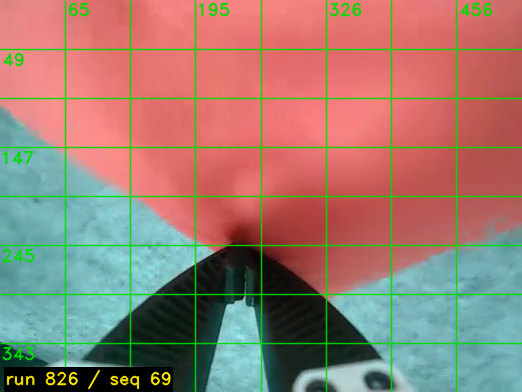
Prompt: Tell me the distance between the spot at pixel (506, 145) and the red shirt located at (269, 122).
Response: 6.7 centimetres

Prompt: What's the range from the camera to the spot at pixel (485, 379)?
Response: 18.8 centimetres

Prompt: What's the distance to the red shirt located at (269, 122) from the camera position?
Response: 10.9 centimetres

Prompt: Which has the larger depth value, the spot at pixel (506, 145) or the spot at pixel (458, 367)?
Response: the spot at pixel (458, 367)

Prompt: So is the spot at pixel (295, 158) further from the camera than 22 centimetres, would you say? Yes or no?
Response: no

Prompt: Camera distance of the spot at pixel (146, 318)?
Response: 9.2 centimetres

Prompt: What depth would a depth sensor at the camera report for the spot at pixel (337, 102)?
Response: 10.3 centimetres

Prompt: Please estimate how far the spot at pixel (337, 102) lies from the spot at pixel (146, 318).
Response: 7.6 centimetres

